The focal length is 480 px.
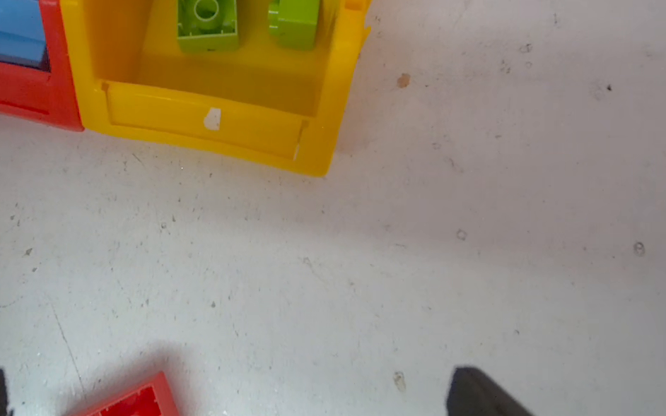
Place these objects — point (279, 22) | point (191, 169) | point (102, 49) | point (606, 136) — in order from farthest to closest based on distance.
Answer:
point (606, 136)
point (191, 169)
point (279, 22)
point (102, 49)

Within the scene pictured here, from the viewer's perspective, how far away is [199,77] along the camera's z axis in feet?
0.799

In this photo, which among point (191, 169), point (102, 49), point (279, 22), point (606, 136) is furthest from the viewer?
point (606, 136)

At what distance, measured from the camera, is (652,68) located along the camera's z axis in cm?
27.2

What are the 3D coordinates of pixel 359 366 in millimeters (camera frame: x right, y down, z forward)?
(9, 68, 249)

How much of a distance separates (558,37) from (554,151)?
0.057 meters

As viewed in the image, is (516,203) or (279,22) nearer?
(279,22)

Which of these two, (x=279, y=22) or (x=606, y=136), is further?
(x=606, y=136)

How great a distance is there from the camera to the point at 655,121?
10.65 inches

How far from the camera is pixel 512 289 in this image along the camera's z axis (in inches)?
10.16

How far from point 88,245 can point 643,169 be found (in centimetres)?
27.8

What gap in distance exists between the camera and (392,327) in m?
0.251

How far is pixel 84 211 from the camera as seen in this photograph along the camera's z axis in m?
0.238

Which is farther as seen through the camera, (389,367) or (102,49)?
(389,367)

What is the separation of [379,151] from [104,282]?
0.156 meters

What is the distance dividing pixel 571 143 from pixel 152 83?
215mm

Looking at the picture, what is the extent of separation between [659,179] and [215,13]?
0.750 feet

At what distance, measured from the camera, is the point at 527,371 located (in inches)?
10.09

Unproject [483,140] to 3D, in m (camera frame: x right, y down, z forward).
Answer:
(0.073, -0.034, 0.262)

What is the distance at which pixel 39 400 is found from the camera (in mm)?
232

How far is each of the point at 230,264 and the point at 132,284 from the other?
5.2 centimetres

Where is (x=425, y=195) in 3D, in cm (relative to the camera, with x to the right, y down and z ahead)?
(4.3, -0.8, 25.7)

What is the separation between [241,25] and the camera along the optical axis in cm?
24.9
